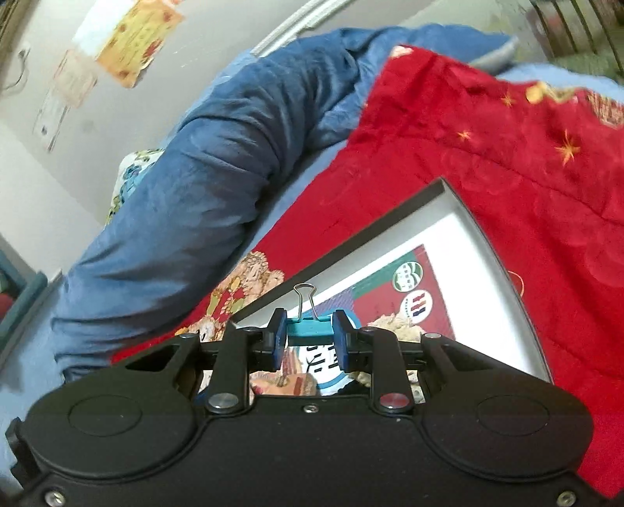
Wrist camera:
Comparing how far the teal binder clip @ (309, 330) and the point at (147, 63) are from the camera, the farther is the point at (147, 63).
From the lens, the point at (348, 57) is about 58.8 cm away.
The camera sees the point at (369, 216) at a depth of 35.1 cm.
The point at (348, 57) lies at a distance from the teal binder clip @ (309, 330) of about 67.4 cm.
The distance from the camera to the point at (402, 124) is 42.9 cm.
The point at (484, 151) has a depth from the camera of 25.5 cm.
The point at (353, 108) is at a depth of 56.7 cm.
